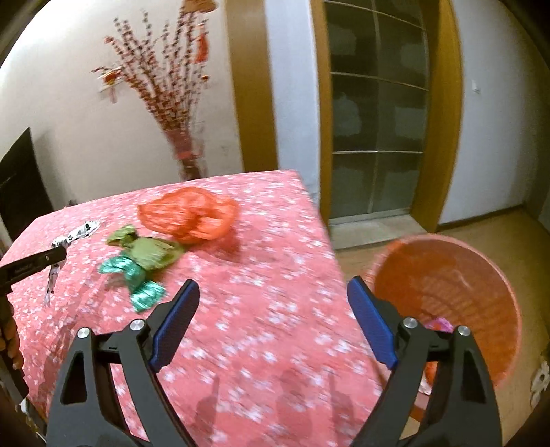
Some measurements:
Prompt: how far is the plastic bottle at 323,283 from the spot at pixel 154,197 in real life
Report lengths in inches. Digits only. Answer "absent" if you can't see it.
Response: absent

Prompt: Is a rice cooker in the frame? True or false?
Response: false

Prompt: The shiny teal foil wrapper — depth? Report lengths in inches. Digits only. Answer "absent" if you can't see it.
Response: 8.4

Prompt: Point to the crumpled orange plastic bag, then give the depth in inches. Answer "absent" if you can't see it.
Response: 189,215, 11.1 inches

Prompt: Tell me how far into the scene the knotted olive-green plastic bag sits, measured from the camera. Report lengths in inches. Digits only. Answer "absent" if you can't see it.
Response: 9.6

